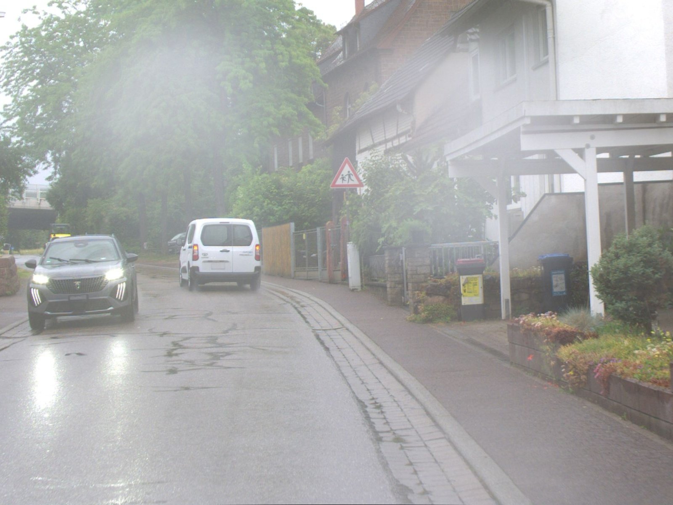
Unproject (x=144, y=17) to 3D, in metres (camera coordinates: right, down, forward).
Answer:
(-9.27, -11.26, 69.40)

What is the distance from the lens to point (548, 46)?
2780 centimetres

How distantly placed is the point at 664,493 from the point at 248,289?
27.4m

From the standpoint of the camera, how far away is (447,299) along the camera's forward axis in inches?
867

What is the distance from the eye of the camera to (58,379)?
15104 mm

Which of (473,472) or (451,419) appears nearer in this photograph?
(473,472)

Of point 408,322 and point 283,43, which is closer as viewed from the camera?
point 408,322

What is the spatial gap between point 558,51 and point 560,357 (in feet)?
51.9

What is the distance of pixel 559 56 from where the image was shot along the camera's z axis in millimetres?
27736

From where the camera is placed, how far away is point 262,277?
34.9m

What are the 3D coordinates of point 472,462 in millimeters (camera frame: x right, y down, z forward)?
(877, 1348, 9316)

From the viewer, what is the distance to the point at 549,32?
27.8m

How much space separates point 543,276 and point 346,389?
8.96 meters

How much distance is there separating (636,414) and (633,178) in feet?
53.0

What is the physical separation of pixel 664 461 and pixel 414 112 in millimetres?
32596

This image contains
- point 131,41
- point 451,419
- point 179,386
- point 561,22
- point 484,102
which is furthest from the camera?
point 131,41

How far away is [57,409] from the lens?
12.6 m

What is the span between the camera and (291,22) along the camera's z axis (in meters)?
60.0

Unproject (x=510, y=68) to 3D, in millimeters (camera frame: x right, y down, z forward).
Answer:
(3777, -3958, 31232)

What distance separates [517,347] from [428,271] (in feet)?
18.7

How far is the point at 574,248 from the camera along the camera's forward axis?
22.6 metres

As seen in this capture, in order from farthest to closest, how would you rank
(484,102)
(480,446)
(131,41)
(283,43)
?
(131,41) > (283,43) > (484,102) > (480,446)

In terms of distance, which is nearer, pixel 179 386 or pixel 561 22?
pixel 179 386
